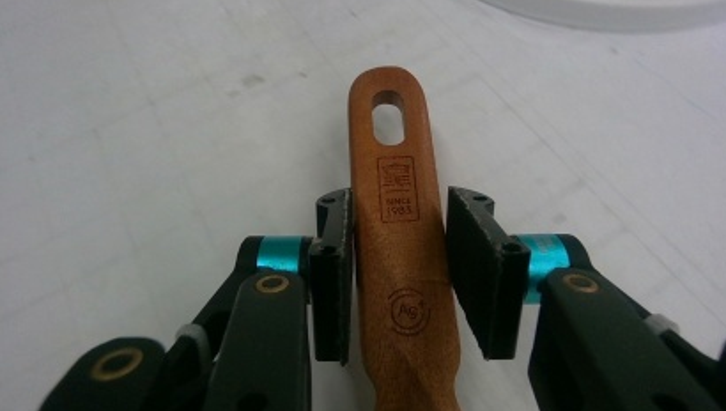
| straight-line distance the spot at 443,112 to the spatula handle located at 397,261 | 3.2 inches. |
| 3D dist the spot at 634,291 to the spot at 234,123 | 5.9 inches. |
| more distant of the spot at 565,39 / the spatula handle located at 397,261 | The spot at 565,39. |
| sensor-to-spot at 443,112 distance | 5.8 inches. |
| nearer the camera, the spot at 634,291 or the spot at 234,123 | The spot at 634,291. |
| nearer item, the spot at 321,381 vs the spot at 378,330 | The spot at 378,330. |
